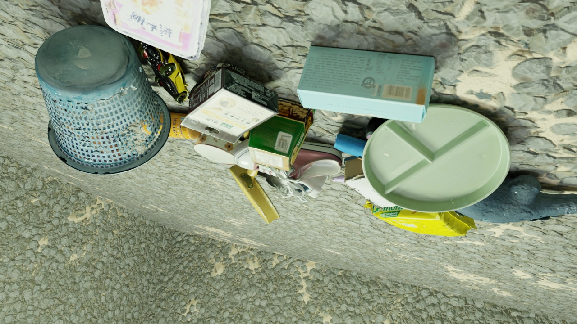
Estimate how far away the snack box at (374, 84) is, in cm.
56.5
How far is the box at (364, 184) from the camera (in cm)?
90.4
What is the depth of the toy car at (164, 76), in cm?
72.4
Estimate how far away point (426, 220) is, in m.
1.031
